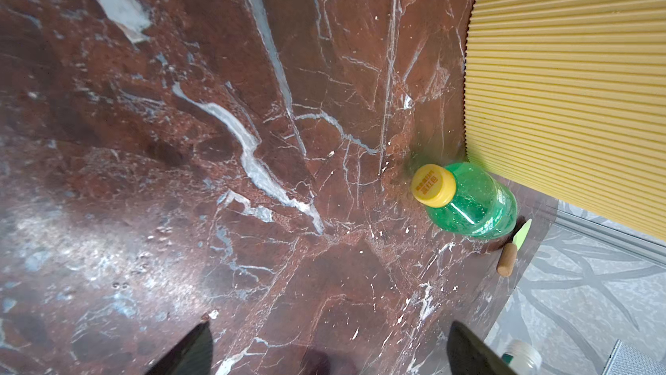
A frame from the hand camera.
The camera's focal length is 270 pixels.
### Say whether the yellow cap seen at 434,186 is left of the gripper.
no

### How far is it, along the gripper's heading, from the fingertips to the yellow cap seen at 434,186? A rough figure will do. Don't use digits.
twelve centimetres

